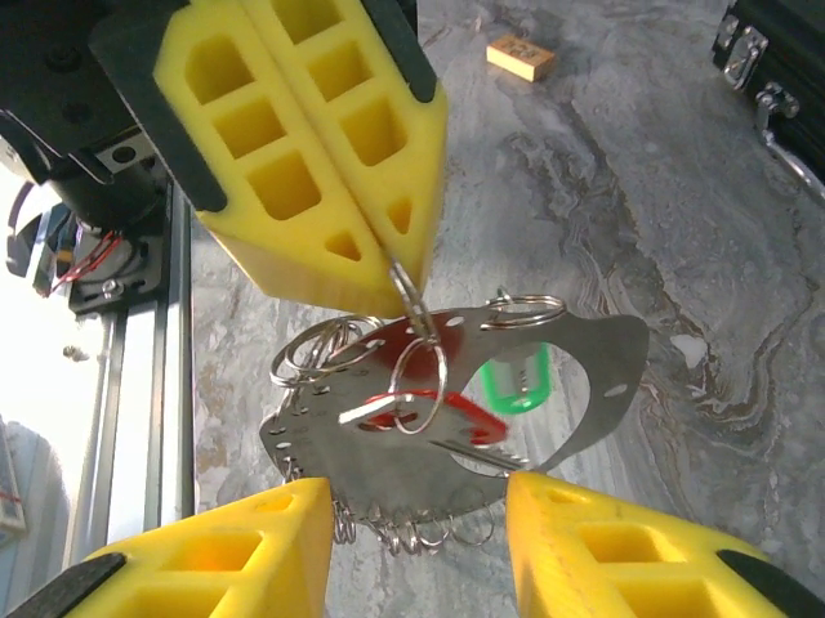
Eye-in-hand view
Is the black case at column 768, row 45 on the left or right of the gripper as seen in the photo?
right

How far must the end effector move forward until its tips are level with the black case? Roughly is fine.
33 centimetres

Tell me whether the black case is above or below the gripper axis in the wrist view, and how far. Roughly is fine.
9 centimetres up

